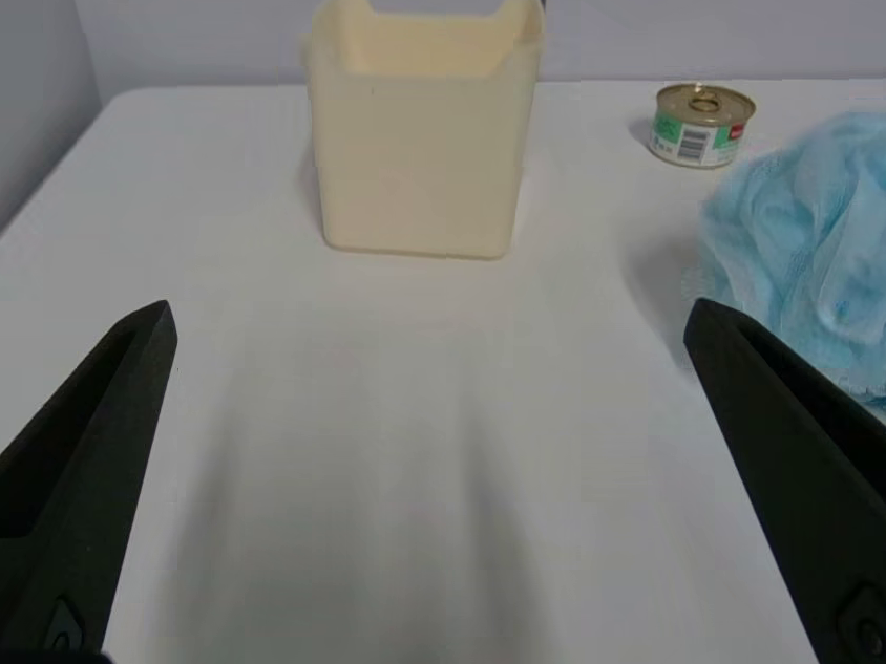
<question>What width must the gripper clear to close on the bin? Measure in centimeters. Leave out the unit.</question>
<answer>10.6</answer>
